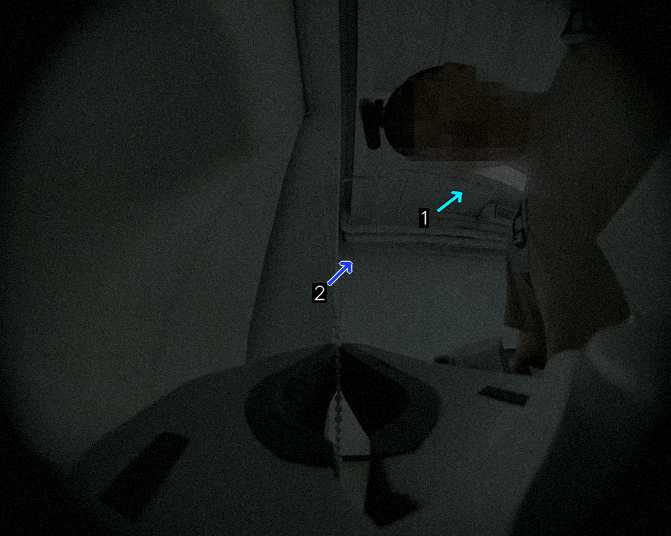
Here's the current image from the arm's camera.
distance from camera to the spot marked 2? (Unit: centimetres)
202 cm.
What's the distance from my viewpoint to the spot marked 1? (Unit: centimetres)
152 cm.
